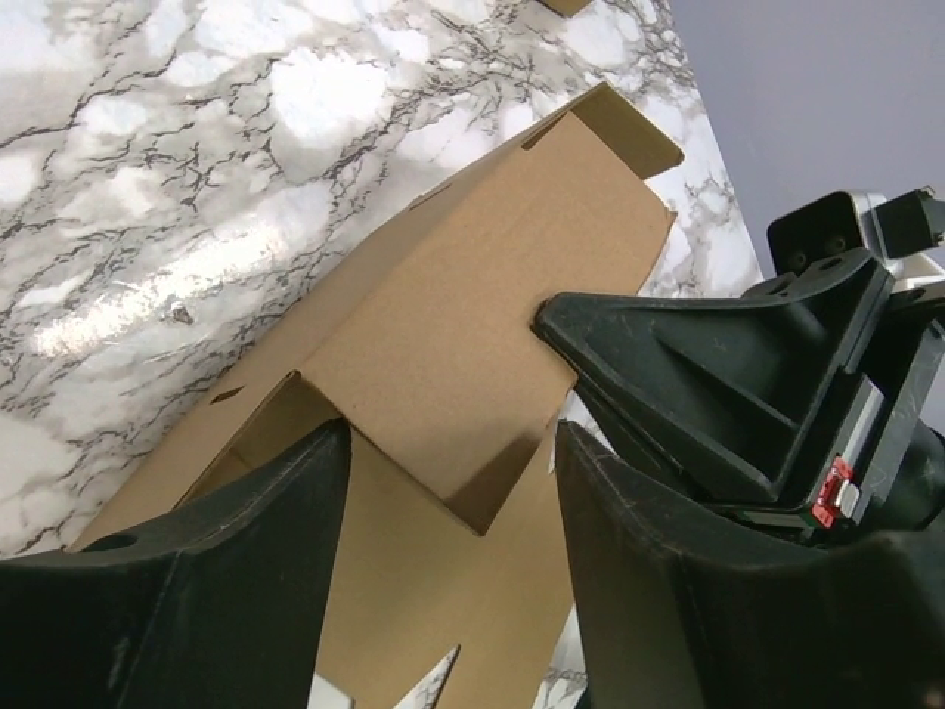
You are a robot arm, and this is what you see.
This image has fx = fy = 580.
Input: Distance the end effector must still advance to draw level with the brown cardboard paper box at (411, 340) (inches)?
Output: 0.6 inches
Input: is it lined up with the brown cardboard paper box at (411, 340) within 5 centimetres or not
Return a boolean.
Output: true
